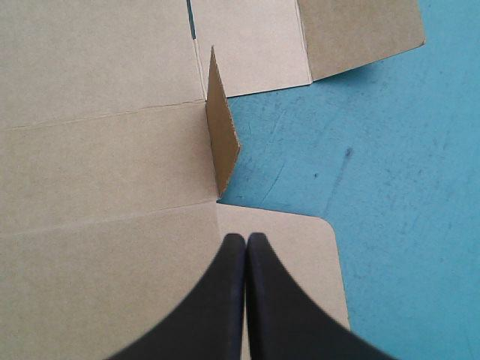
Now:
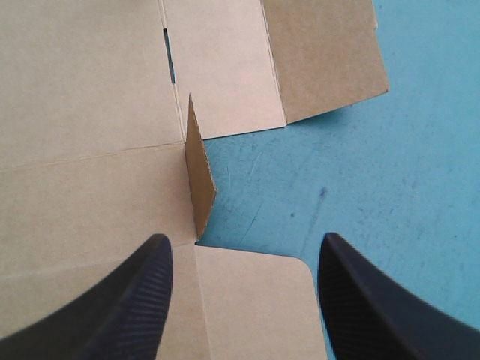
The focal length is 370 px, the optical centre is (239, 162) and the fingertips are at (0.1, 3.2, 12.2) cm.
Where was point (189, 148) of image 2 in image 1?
[211, 106]
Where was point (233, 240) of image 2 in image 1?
[255, 199]
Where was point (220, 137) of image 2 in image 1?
[242, 95]
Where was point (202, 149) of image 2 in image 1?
[225, 105]
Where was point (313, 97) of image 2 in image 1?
[341, 51]
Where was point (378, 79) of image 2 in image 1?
[413, 31]
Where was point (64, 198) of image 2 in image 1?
[85, 155]
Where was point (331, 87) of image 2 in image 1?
[362, 40]
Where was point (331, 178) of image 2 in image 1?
[358, 138]
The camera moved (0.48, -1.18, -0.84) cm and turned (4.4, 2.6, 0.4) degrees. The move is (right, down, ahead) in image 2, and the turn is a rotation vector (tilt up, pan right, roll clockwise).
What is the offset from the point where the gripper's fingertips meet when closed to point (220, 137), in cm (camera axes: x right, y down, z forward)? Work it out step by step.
Same point in image 1: (242, 95)
Lens distortion: small
With the camera's turn undone = (242, 95) rotated by (-4.4, -2.6, -0.4) degrees = (225, 124)
Disparity in y = 124 − 137 = -13 px
Pixels from centre = 124 − 162 = -38 px
Depth = (focal length × move down − pixels from centre × move ahead) ÷ disparity = (370 × (-1.18) − (-38) × (-0.84)) ÷ (-13) = (-436.6 − 31.92) ÷ (-13) = -468.52 ÷ (-13) = 36.0 cm
Right of the camera = (x − centre x) × depth ÷ focal length = (220 − 239) × 36.0 ÷ 370 = -1.8 cm
Down from the camera = (y − centre y) × depth ÷ focal length = (137 − 162) × 36.0 ÷ 370 = -2.4 cm
From the fingertips = (right, down, depth) − fingertips = (-1.8, -2.4, 36.0) − (0.1, 3.2, 12.2) = (-1.9, -5.6, 23.8) cm
Between the fingers? no
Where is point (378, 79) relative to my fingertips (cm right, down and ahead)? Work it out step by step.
Same point in image 1: (413, 31)
Lens distortion: small, but there's too little parallax to triangulate reliably
Depth ≈ 32.4 cm
Right of the camera = (x − centre x) × depth ÷ focal length = (378 − 239) × 32.4 ÷ 370 = 12.2 cm
Down from the camera = (y − centre y) × depth ÷ focal length = (79 − 162) × 32.4 ÷ 370 = -7.3 cm
From the fingertips = (right, down, depth) − fingertips = (12.2, -7.3, 32.4) − (0.1, 3.2, 12.2) = (12.1, -10.5, 20.2) cm
Between the fingers? no
